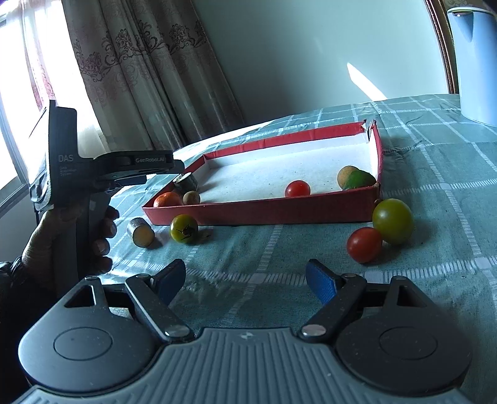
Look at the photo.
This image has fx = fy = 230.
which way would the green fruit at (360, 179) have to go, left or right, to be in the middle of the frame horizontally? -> Left
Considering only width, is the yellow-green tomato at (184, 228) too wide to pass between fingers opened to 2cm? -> Yes
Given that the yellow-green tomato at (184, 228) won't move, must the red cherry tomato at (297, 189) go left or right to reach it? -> Left
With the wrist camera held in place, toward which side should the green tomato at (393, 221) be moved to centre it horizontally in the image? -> Left
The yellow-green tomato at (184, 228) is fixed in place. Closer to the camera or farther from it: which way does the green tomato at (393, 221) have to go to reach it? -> Farther
